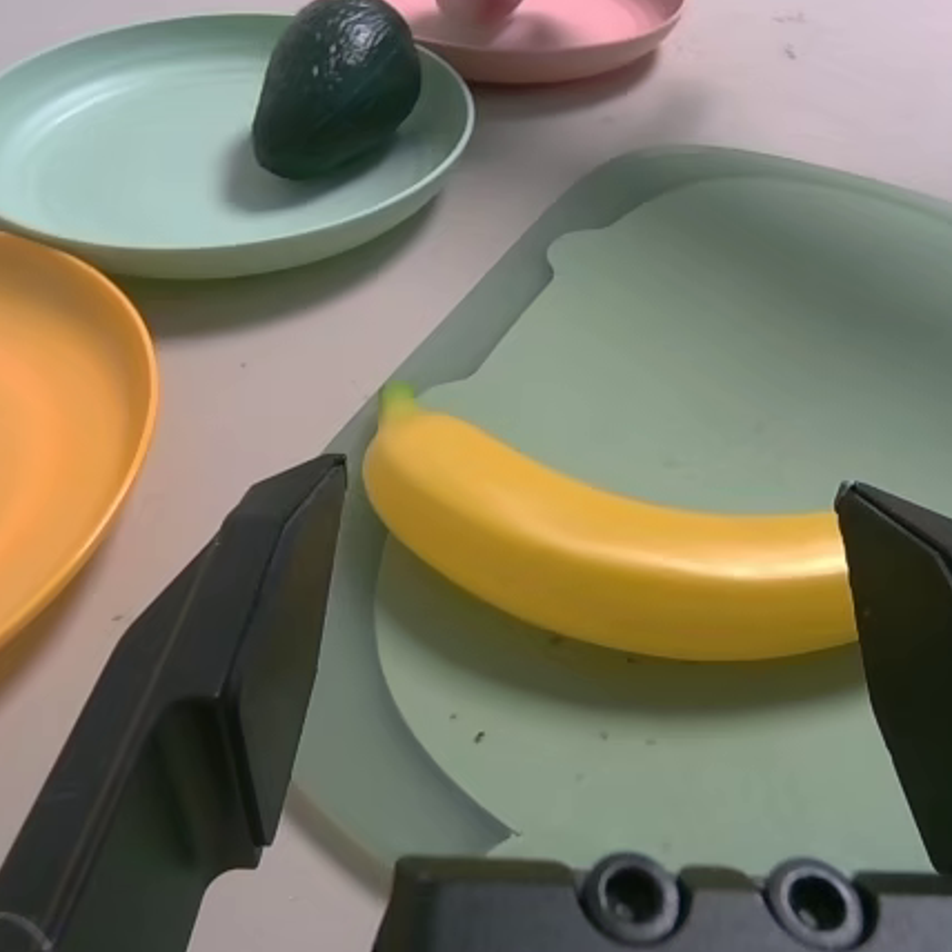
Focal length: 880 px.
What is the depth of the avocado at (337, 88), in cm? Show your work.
Physical size ≈ 5.6 cm
Edge pixels: (268, 70), (413, 108)
Apparent size = √((413 - 268)² + (108 - 70)²) = 150 px
Distance from the camera = focal length · physical size / apparent size = 880 · 5.6 / 150 = 32.9 cm
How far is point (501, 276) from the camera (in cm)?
30.9
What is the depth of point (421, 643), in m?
0.196
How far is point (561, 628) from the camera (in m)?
0.189
